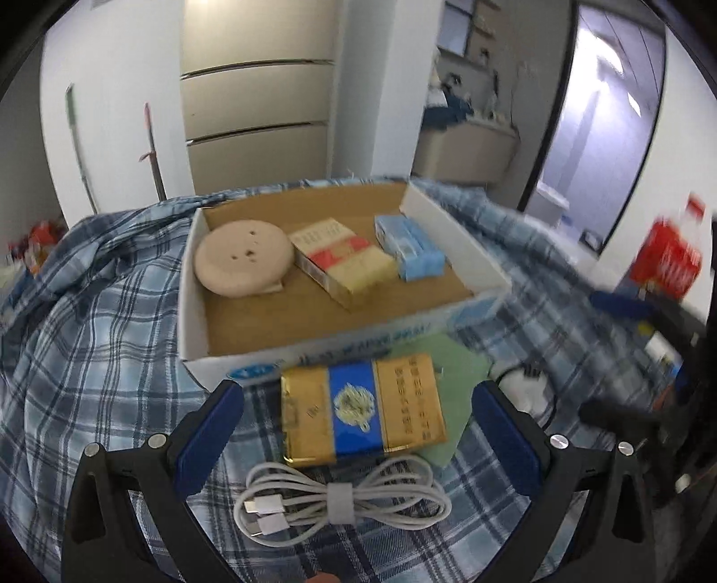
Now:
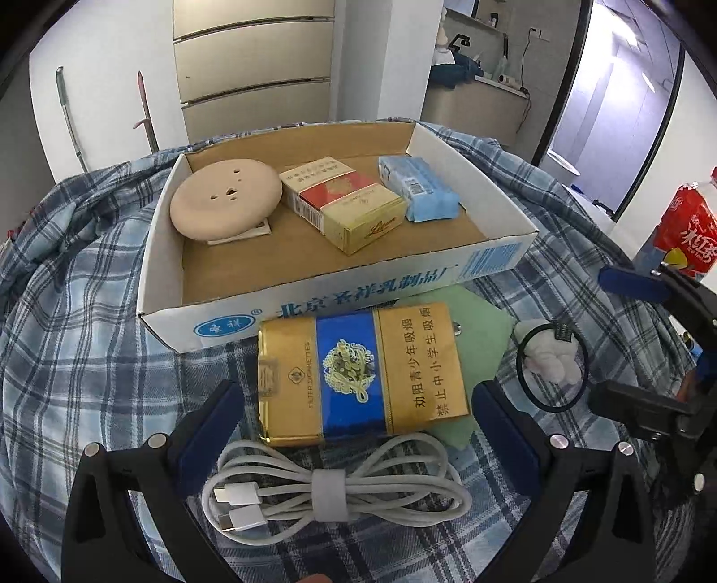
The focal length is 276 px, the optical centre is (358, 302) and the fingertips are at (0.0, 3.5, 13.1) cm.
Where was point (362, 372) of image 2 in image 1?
[364, 408]
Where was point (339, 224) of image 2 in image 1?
[342, 285]
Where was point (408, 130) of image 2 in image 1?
[402, 190]
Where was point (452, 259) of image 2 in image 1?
[437, 315]
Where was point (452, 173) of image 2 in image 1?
[439, 233]
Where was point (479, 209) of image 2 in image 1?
[463, 266]
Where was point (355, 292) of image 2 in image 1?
[357, 345]
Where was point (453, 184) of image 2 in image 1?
[441, 243]
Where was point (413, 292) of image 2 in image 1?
[405, 342]
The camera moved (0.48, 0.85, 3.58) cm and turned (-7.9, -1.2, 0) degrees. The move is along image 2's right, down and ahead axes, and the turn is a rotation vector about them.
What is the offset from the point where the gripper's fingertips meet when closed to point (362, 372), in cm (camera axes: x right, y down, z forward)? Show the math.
Same point in image 1: (364, 408)
Lens distortion: small
With the camera's turn undone = (364, 408) rotated by (7.9, 1.2, 0) degrees = (369, 366)
Disparity in x = 369 - 362 = 7 px, too small to triangulate
Depth by eye: about 10.8 cm
Right of the camera = (x - centre x) * depth / focal length = (362 - 358) * 10.8 / 276 = 0.2 cm
Down from the camera = (y - centre y) * depth / focal length = (372 - 302) * 10.8 / 276 = 2.7 cm
From the fingertips = (right, down, depth) - fingertips = (0.2, 2.7, 10.8) - (0.0, 3.5, 13.1) = (0.2, -0.8, -2.3) cm
Between the fingers? maybe
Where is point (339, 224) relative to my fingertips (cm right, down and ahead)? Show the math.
Same point in image 1: (342, 285)
Lens distortion: too large to triangulate
Depth by eye: about 16.7 cm
Right of the camera: about -1.2 cm
Down from the camera: about -4.9 cm
From the fingertips = (right, down, depth) - fingertips = (-1.2, -4.9, 16.7) - (0.0, 3.5, 13.1) = (-1.2, -8.4, 3.6) cm
Between the fingers? no
